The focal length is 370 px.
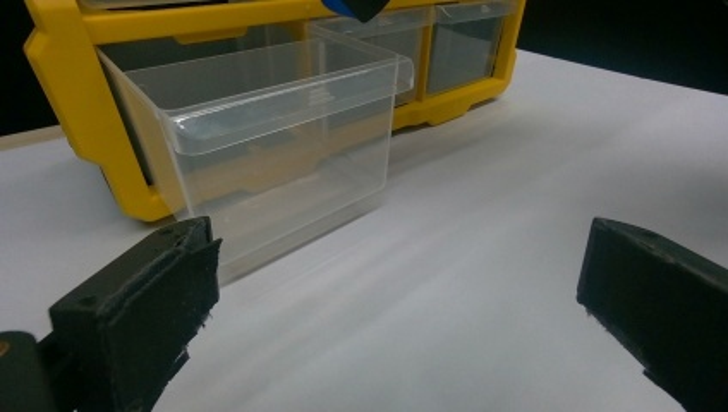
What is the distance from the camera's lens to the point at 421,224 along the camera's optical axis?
0.813 feet

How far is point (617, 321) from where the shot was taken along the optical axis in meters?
0.068

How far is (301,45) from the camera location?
233 mm

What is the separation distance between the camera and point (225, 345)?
17.4 centimetres

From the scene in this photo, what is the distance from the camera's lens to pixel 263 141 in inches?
6.51

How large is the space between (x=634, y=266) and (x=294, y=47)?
0.219m

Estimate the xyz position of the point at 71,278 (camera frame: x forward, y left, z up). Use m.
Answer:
(0.203, 0.161, -0.040)

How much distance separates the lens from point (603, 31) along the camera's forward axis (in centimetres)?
59.4

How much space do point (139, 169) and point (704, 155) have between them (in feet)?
1.480

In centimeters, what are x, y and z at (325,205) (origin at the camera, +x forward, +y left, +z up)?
(21.6, 2.2, 0.0)

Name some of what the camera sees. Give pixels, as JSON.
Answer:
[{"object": "clear drawer", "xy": [275, 146]}]

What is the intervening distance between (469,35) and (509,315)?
278 mm

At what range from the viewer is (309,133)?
0.180 m

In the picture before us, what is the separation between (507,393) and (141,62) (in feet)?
0.795

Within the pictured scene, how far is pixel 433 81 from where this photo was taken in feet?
1.164

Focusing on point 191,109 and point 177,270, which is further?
point 191,109

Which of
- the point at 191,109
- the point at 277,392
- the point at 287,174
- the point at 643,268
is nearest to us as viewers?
the point at 643,268

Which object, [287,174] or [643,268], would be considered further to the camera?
[287,174]
